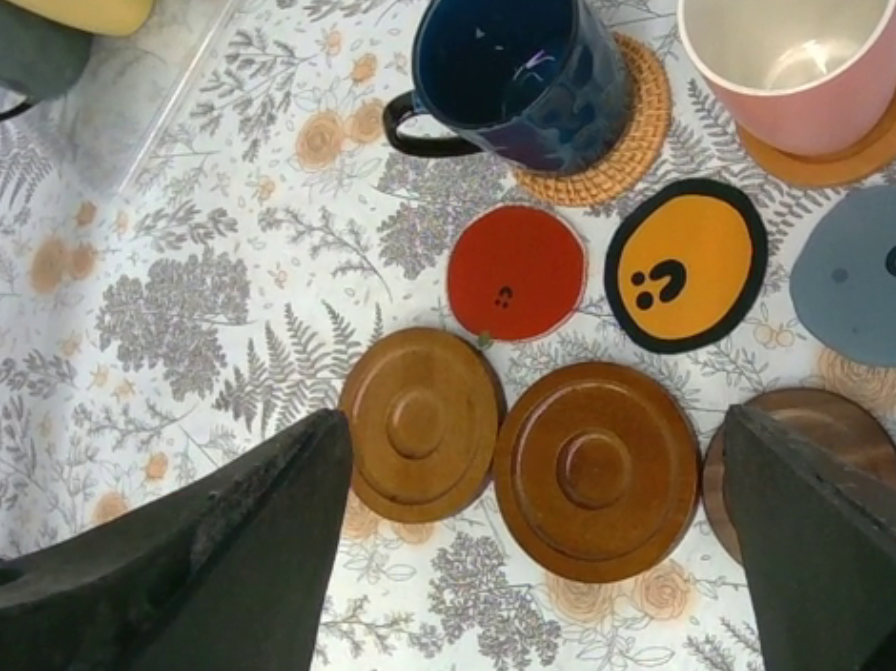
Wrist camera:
For the black-rimmed orange coaster at (685,256) to be centred across the width of the image, it must move to the left.
If the black-rimmed orange coaster at (685,256) were picked up and set down at the red coaster at (517,262), it would have traveled across the image to the left.
